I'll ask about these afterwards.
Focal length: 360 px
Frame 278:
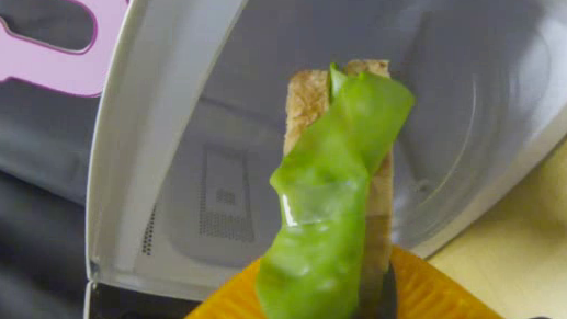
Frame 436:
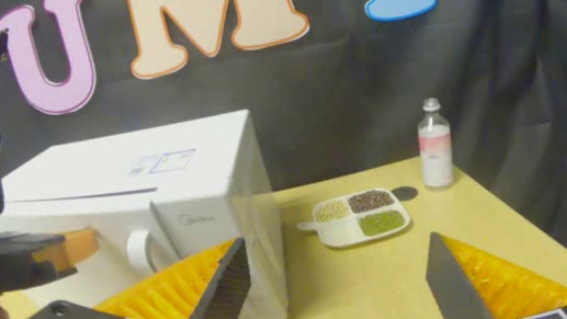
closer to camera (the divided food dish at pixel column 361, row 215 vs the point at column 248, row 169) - The point at column 248, row 169.
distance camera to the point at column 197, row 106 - 27 in.
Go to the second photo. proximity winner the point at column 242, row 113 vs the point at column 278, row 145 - The point at column 242, row 113.
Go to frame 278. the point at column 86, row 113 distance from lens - 22 in.
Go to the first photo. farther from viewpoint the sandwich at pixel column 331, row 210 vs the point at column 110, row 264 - The point at column 110, row 264.
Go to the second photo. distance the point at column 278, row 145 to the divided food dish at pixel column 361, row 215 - 10 in.
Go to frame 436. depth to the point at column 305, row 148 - 30 in.
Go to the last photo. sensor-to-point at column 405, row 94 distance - 28 in.
